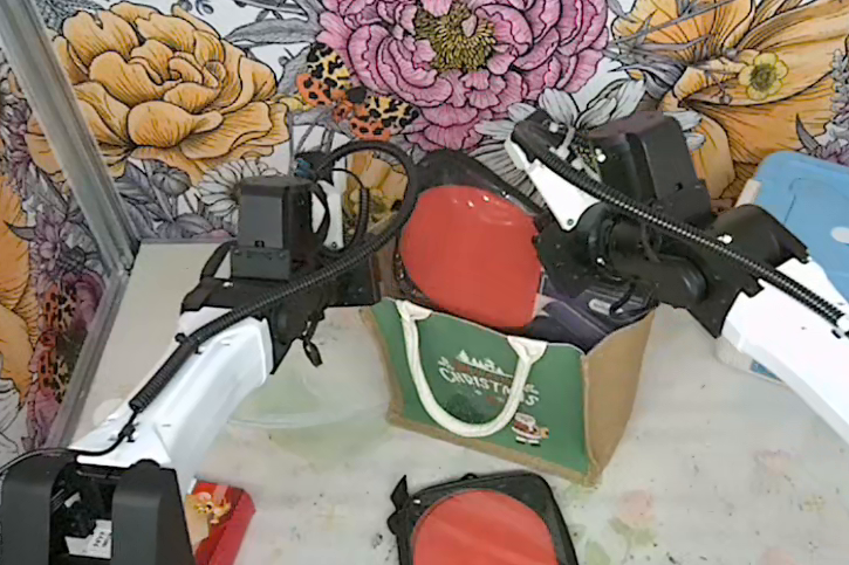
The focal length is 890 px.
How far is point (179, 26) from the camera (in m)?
1.027
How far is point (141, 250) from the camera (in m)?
1.246
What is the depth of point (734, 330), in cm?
58.6
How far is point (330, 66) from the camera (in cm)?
107.5
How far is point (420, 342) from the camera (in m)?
0.886
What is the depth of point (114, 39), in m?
1.039
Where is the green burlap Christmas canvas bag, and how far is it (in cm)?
(531, 400), 94.0 cm
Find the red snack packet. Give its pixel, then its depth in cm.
(219, 516), 92.8 cm
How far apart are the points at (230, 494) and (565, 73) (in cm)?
62.4
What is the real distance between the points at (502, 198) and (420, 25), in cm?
32.8
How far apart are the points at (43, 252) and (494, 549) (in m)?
0.658
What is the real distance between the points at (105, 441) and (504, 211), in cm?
41.9
